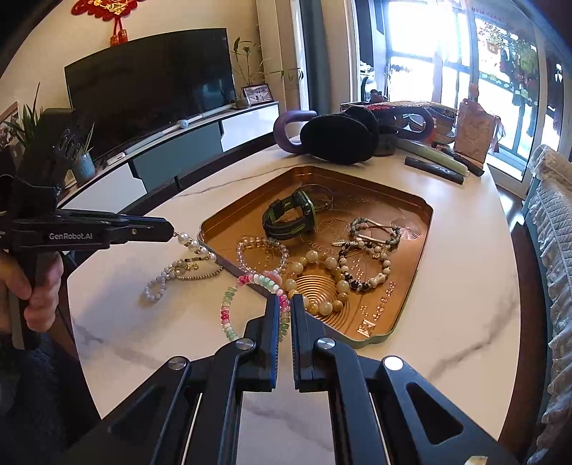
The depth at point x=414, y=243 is 245 mm.
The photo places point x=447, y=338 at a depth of 151 mm.
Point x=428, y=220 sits 268 mm from the camera.
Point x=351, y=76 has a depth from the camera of 1549 mm.
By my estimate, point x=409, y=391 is 49 mm from the camera.
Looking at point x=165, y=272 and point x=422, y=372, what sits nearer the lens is point x=422, y=372.
